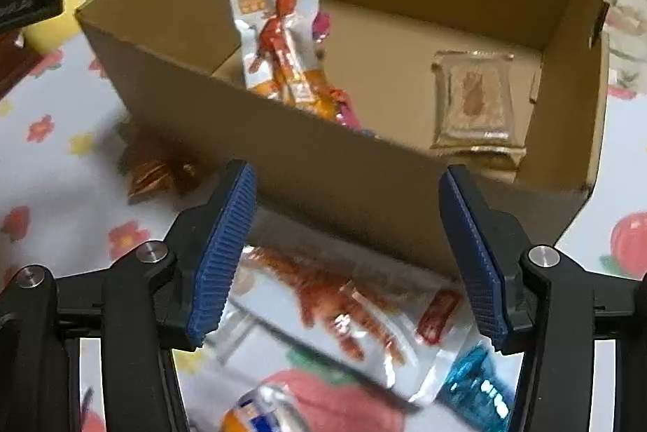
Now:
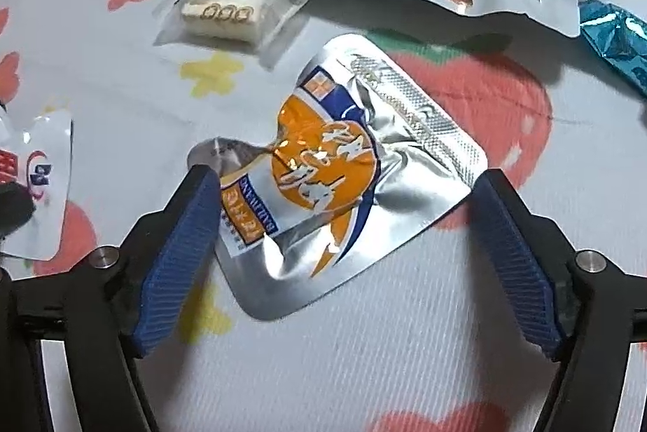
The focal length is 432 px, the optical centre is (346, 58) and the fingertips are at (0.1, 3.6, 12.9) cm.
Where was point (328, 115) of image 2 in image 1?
[250, 429]
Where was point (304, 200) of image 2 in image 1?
out of view
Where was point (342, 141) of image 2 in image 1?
out of view
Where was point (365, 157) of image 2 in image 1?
out of view
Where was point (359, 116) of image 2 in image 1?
out of view
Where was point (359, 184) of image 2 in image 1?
out of view
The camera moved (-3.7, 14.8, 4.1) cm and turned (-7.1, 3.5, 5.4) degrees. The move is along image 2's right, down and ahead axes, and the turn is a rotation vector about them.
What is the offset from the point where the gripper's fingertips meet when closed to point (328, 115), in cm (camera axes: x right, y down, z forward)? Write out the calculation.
Match in image 1: (250, 429)
Lens distortion: too large to triangulate
Depth ≈ 13.2 cm
Right of the camera = (x - centre x) · depth / focal length = (328 - 346) · 13.2 / 432 = -0.5 cm
Down from the camera = (y - centre y) · depth / focal length = (115 - 58) · 13.2 / 432 = 1.7 cm
From the fingertips = (right, down, depth) - fingertips = (-0.5, 1.7, 13.2) - (0.1, 3.6, 12.9) = (-0.6, -1.9, 0.3) cm
Between the fingers? maybe
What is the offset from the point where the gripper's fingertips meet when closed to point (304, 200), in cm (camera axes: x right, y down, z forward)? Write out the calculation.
Match in image 1: out of view, so can't triangulate
Depth ≈ 12.0 cm
Right of the camera ≈ -1.2 cm
Down from the camera ≈ 4.1 cm
From the fingertips = (right, down, depth) - fingertips = (-1.2, 4.1, 12.0) - (0.1, 3.6, 12.9) = (-1.3, 0.5, -0.9) cm
Between the fingers? yes
